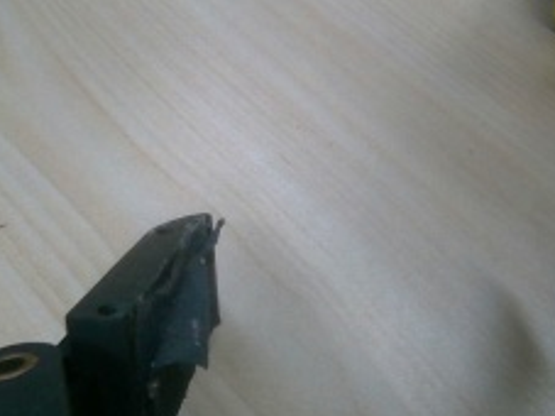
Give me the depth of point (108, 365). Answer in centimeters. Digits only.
6.4
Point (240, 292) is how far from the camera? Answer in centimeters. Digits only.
11.7
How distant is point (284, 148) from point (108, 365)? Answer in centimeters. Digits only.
7.8
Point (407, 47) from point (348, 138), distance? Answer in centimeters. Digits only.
3.4
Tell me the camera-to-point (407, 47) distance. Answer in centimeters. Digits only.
14.4
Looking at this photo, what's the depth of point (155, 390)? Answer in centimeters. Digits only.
6.9
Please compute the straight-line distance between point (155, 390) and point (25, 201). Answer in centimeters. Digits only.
7.6
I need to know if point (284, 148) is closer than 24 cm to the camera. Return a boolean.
True
